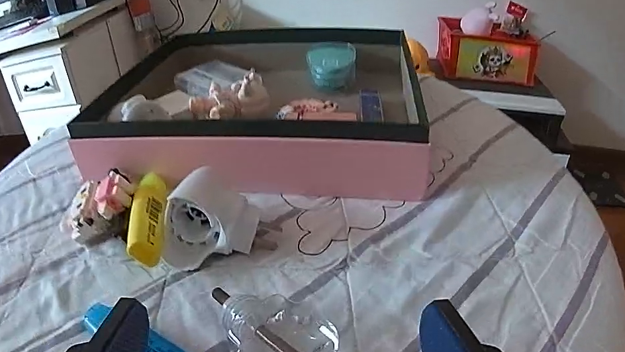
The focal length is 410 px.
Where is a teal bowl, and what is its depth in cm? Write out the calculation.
Location: (331, 66)
Edge pixels: (307, 67), (355, 67)
Size in pixels = 355 - 307 = 48 px
Actual size ~ 5.0 cm
Distance from the camera = focal length * actual size / size in pixels = 410 * 5.0 / 48 = 42.7 cm
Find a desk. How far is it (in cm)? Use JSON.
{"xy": [25, 56], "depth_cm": 101.2}
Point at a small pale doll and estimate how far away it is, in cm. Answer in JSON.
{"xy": [227, 96], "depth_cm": 33.8}
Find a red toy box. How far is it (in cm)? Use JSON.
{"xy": [488, 53], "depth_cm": 113.1}
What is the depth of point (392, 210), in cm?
27.0
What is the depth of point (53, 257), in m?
0.257
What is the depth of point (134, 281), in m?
0.238
